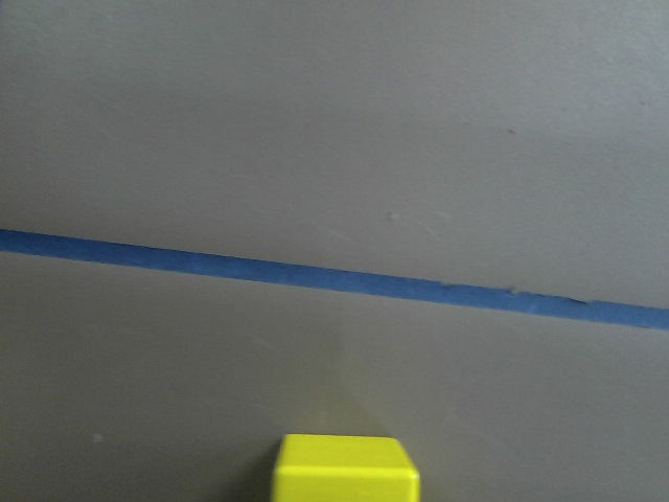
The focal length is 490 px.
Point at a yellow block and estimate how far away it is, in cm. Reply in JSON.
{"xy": [319, 468], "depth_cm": 17.1}
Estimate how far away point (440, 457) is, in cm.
21.7
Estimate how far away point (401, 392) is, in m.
0.220
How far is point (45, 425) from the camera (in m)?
0.212
